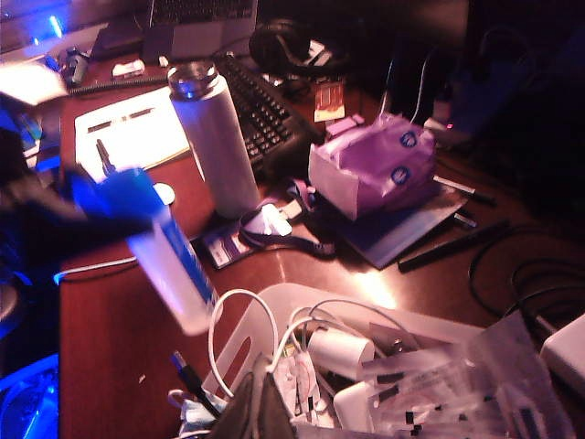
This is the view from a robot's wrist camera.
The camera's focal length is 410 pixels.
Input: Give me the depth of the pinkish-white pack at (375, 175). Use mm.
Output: 485 mm
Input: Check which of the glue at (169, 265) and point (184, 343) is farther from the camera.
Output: Point (184, 343)
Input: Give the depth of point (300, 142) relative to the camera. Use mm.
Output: 595 mm
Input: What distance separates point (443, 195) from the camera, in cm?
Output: 51.6 cm
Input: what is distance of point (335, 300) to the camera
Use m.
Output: 0.339 m
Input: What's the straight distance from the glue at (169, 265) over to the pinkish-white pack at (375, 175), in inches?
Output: 10.4 in
